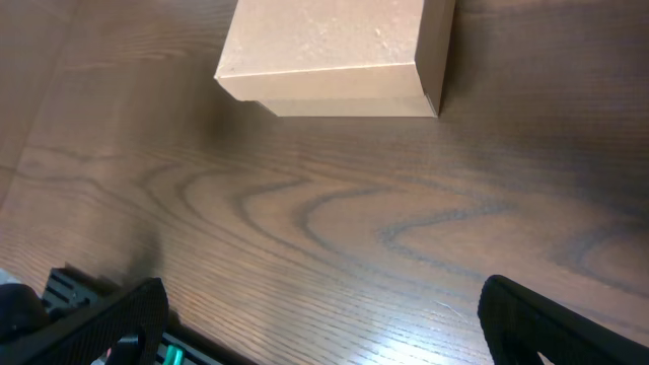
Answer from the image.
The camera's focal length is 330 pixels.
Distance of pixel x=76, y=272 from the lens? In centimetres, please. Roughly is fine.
54 cm

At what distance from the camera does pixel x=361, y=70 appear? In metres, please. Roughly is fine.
0.25 m

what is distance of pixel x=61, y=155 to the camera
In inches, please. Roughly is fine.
26 in

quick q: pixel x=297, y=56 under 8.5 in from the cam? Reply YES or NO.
NO

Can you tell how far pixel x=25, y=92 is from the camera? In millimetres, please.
788 mm

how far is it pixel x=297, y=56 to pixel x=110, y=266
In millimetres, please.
445 mm

